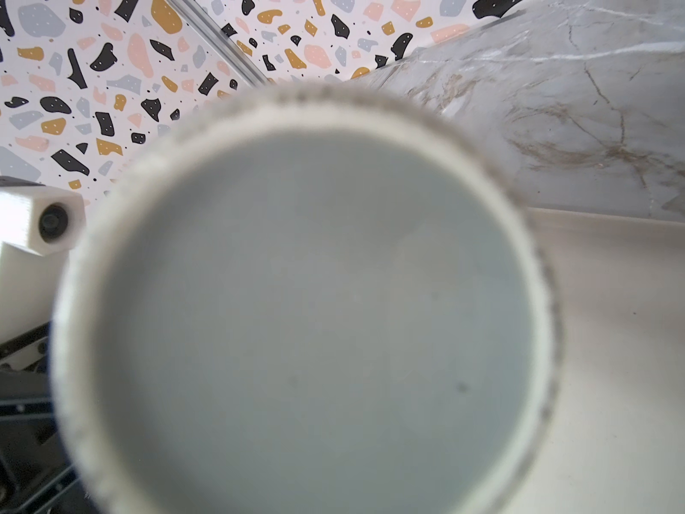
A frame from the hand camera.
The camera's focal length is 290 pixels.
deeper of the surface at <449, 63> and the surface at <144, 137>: the surface at <144, 137>
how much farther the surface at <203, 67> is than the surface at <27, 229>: 50.8 centimetres
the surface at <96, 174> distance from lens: 54.5 centimetres
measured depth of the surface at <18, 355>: 13.6 centimetres
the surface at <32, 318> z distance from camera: 14.7 centimetres
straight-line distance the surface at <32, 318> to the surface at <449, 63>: 50.9 centimetres
